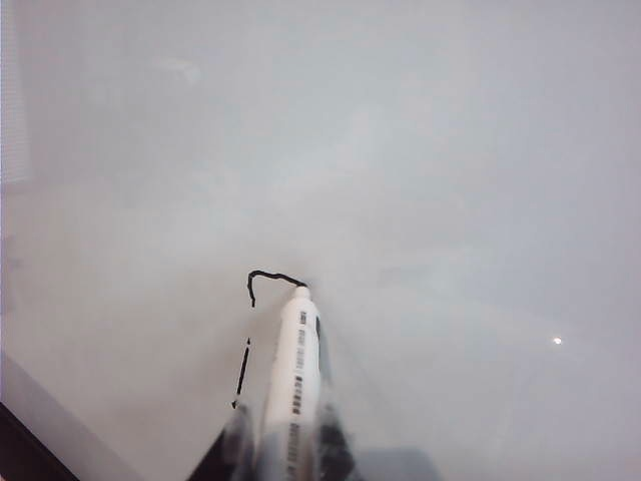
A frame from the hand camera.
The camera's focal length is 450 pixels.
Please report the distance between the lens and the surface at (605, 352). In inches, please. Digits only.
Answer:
5
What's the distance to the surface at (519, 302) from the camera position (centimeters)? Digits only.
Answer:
14
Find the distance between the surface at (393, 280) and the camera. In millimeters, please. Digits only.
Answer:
163
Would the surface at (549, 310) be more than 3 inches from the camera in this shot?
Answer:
Yes.
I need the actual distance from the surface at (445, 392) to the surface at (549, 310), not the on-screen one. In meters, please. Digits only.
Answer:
0.05
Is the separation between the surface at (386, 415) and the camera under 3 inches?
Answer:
No.
